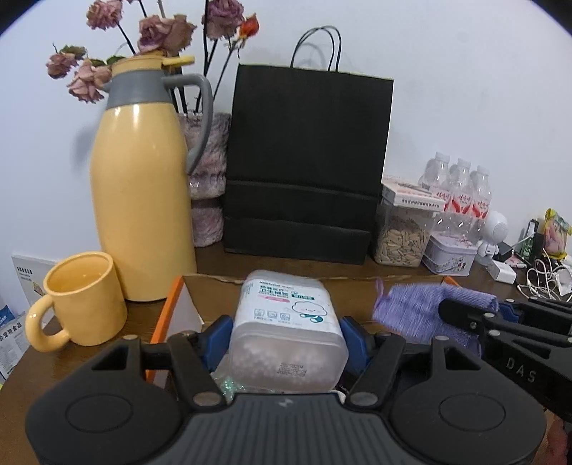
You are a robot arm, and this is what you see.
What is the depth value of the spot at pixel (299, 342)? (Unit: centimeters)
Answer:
11.9 cm.
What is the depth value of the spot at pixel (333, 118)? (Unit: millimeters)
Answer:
Somewhere near 366 mm.
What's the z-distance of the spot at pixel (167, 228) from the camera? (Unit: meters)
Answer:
Roughly 0.303 m from the viewpoint.
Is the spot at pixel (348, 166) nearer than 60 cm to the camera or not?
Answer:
Yes
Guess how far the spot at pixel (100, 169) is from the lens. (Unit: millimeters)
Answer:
238 mm or so.
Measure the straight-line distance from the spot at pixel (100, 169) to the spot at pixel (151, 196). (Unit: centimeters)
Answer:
roughly 7.6 cm
